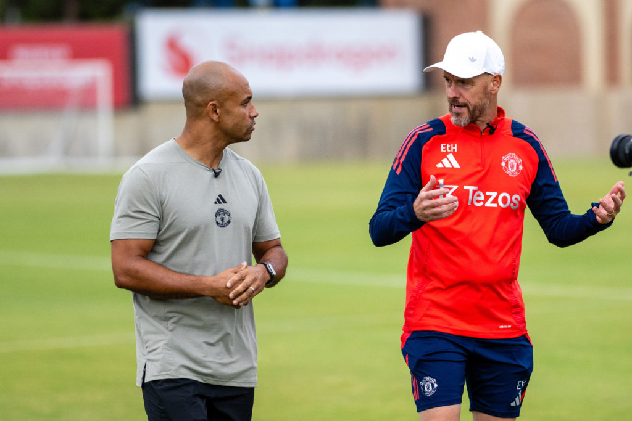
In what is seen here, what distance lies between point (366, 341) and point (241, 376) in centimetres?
1158

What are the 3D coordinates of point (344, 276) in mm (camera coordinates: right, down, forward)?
(408, 938, 30125)

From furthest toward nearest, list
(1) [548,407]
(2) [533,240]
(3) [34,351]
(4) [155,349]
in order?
(2) [533,240] > (3) [34,351] > (1) [548,407] > (4) [155,349]

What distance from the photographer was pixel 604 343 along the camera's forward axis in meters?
20.5

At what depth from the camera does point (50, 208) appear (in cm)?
5037

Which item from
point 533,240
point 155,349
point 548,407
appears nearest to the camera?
point 155,349

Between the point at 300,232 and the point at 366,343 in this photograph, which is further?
the point at 300,232

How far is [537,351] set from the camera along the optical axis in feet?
65.9

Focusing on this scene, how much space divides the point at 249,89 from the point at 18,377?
29.5 feet

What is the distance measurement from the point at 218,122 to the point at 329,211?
3826 cm

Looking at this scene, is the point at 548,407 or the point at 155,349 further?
the point at 548,407

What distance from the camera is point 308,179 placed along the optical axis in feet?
220

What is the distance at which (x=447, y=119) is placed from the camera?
10.4m

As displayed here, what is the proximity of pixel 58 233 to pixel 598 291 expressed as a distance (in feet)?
53.9

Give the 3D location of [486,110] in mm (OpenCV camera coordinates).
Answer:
(817, -481, 10195)

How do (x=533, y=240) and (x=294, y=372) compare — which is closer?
(x=294, y=372)

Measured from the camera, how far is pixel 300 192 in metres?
56.9

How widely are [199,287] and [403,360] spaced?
33.6 feet

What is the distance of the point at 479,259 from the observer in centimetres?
1005

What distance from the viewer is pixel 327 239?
38625mm

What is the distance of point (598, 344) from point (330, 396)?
4.39 meters

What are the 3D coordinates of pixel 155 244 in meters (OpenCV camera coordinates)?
(-0.71, 0.15, 9.45)

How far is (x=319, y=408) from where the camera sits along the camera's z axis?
1611 cm
